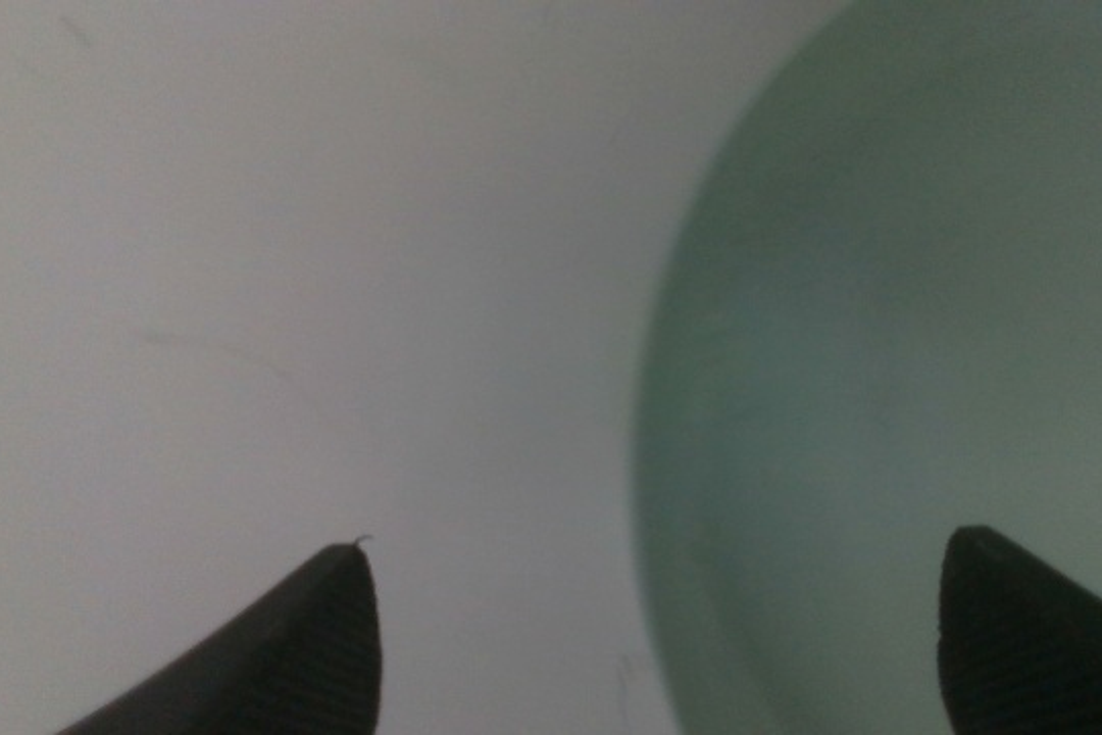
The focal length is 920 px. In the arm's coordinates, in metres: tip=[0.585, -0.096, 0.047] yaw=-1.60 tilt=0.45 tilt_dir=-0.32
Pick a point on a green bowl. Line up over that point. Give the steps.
Green bowl: at (978, 307)
Where the gripper would land: (632, 553)
Error right in the image ≈ 0.064 m
Error up in the image ≈ 0.040 m
Image right, in the arm's axes = (cos(yaw), sin(yaw)) = (cos(-1.60), sin(-1.60)) = (-0.029, -1.000)
Image up, in the arm's axes = (-sin(yaw), cos(yaw)) = (1.000, -0.029)
Move = error right · image right + error up · image up = 0.064 · (-0.029, -1.000) + 0.040 · (1.000, -0.029) = (0.038, -0.065) m
Target = tip + move = (0.585, -0.096) + (0.038, -0.065) = (0.623, -0.161) m
Length of the move = √(0.038² + (-0.065)²) = 0.075 m
Lined up before moving (within 0.02 m)? 0.075 ≥ 0.02, so no
